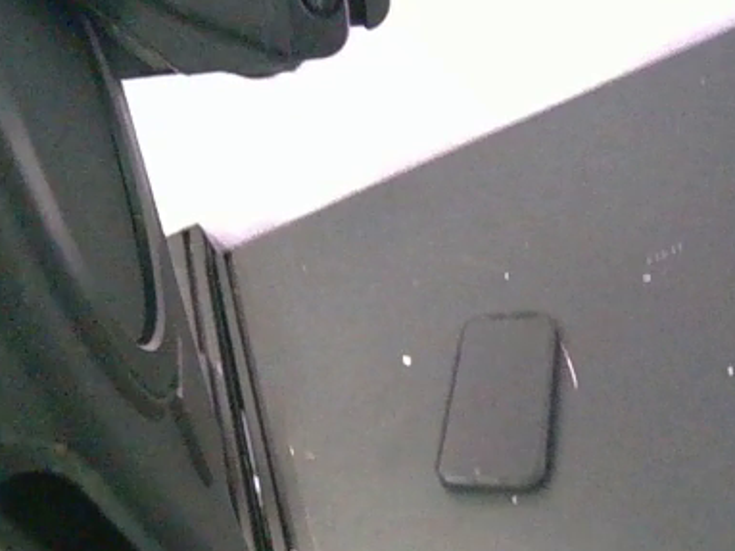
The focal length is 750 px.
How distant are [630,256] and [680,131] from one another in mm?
169

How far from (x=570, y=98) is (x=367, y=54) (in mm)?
221

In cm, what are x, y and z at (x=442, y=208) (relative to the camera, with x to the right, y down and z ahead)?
(7.3, -6.4, 73.0)

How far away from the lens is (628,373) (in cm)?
52.1

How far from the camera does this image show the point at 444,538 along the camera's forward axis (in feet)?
1.574

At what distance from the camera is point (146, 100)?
75.3 centimetres

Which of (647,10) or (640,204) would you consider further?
(647,10)

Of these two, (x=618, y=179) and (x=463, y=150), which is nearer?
(x=618, y=179)

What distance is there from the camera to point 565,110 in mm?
776

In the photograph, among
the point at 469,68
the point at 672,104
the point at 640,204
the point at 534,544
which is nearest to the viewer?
the point at 534,544

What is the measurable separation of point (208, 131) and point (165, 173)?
0.066 meters

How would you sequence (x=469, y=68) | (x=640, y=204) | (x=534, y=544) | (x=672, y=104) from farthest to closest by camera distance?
(x=469, y=68) > (x=672, y=104) > (x=640, y=204) > (x=534, y=544)

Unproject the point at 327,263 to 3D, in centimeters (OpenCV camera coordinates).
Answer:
(-3.7, -1.0, 72.7)

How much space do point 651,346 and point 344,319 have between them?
0.861 feet

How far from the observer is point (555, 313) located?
585mm

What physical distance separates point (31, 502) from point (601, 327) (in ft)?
1.790

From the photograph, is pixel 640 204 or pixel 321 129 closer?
pixel 640 204

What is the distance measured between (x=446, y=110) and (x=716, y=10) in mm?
318

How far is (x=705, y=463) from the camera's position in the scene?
1.484ft

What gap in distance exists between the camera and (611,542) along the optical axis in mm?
438

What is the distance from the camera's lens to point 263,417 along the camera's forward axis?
613mm

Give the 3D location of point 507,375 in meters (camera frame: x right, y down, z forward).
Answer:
(0.103, 0.073, 0.541)

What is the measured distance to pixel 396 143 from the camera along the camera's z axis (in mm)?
816
